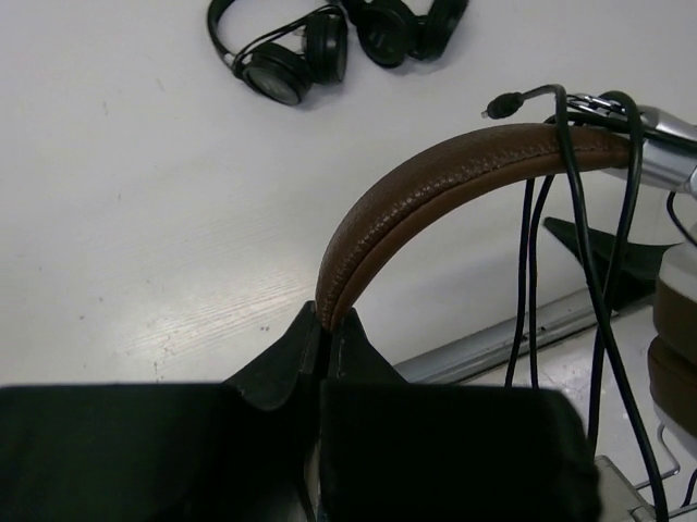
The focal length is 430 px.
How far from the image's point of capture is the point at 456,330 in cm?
45.6

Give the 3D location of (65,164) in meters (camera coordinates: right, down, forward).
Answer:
(-0.303, -0.108, 0.454)

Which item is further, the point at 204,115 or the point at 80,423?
the point at 204,115

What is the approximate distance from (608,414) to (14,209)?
661 mm

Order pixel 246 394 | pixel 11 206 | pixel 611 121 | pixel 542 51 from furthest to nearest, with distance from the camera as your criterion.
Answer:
1. pixel 542 51
2. pixel 11 206
3. pixel 611 121
4. pixel 246 394

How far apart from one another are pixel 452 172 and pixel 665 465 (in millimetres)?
515

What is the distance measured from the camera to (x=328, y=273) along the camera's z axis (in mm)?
115

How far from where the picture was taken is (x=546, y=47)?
50.1 centimetres

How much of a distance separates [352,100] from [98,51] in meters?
0.29

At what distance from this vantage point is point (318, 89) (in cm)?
48.0

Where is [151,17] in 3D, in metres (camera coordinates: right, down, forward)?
(-0.223, -0.281, 0.480)

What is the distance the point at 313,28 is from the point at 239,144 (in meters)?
0.14

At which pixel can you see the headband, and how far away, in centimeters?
(436, 179), 10.4 centimeters

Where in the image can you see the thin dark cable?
(581, 228)

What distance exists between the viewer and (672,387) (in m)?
0.16

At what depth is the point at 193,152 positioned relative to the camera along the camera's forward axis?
18.25 inches

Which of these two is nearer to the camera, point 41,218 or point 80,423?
point 80,423

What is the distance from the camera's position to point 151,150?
0.46 metres

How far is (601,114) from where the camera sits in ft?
0.35
